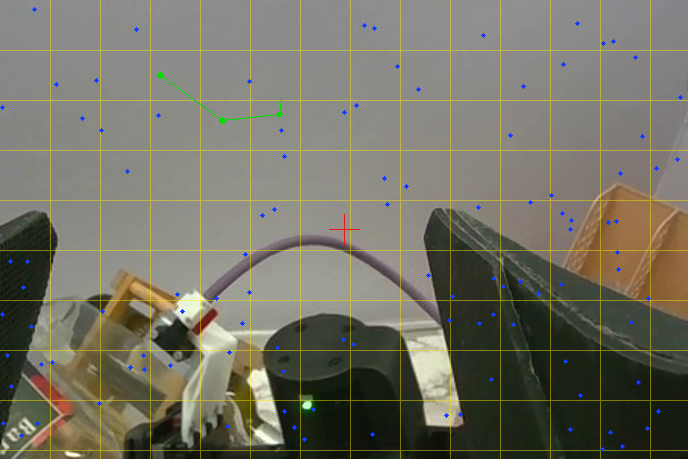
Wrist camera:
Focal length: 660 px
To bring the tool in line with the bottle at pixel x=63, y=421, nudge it left.
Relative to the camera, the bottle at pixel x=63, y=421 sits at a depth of 478 mm.
